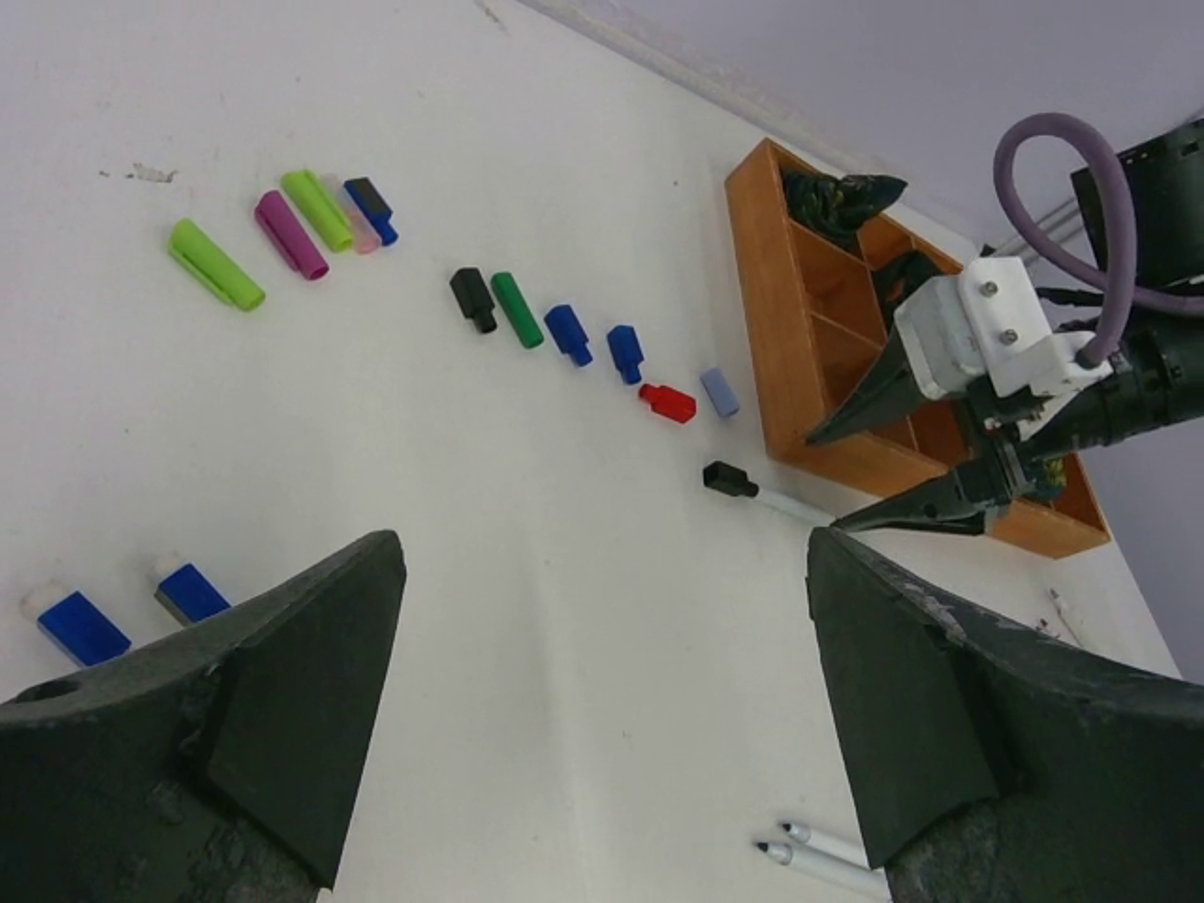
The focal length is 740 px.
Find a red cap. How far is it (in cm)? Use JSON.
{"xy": [670, 403], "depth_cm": 41.3}
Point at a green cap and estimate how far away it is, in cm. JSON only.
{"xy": [190, 245], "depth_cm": 28.8}
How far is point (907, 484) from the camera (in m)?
0.48
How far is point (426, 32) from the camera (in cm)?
45.1
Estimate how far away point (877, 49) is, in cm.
62.4
